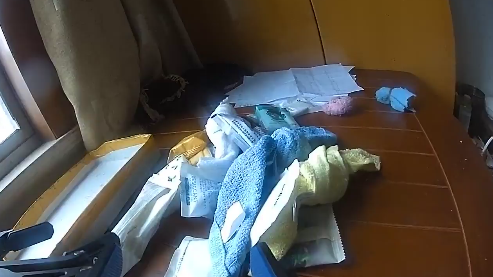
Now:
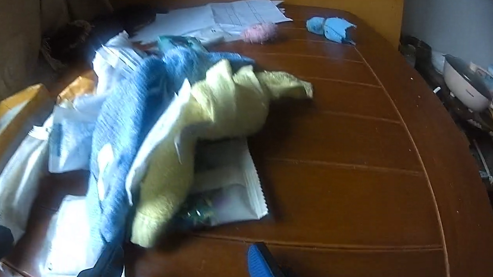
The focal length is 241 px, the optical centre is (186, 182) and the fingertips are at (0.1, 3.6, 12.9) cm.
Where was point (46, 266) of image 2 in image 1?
out of view
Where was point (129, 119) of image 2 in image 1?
[254, 185]
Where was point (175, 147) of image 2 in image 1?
[292, 210]
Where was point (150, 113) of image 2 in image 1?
[266, 180]
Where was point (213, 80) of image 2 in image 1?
[314, 160]
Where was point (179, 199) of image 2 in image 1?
[287, 246]
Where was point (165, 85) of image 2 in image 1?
[275, 158]
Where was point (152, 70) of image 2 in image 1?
[268, 147]
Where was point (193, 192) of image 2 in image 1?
[296, 242]
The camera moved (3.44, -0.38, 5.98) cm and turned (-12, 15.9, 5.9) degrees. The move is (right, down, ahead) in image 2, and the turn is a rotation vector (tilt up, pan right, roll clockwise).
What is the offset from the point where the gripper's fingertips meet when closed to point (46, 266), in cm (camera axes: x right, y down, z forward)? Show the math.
In image 1: out of view, so can't triangulate
Depth by eye ~ 14.5 cm
Right of the camera ~ -10.1 cm
Down from the camera ~ 6.1 cm
Offset = (right, down, depth) - fingertips = (-10.1, 6.1, 14.5) - (0.1, 3.6, 12.9) = (-10.2, 2.5, 1.6) cm
Between the fingers? no
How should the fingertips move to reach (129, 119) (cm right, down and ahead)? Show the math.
In image 1: (254, 185)
Lens distortion: too large to triangulate
Depth by eye ~ 14.6 cm
Right of the camera ~ -3.6 cm
Down from the camera ~ -4.0 cm
Offset = (right, down, depth) - fingertips = (-3.6, -4.0, 14.6) - (0.1, 3.6, 12.9) = (-3.7, -7.6, 1.7) cm
Between the fingers? no
